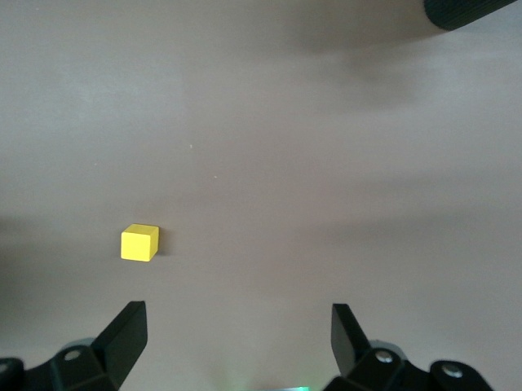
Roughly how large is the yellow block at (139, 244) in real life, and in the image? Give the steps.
Actual size ≈ 6.8 cm
Edges: (138, 261), (141, 224)
Size in the image = √((141 - 138)² + (261 - 224)²) = 37 px
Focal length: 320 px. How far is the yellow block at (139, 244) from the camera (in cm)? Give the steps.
Distance from the camera = focal length × actual size / size in the image = 320 × 6.8 / 37 = 58.8 cm
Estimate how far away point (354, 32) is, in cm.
50.9
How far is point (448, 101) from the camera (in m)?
0.535
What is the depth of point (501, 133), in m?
0.548
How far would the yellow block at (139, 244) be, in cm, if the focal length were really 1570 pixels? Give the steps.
Distance from the camera = focal length × actual size / size in the image = 1570 × 6.8 / 37 = 288.5 cm
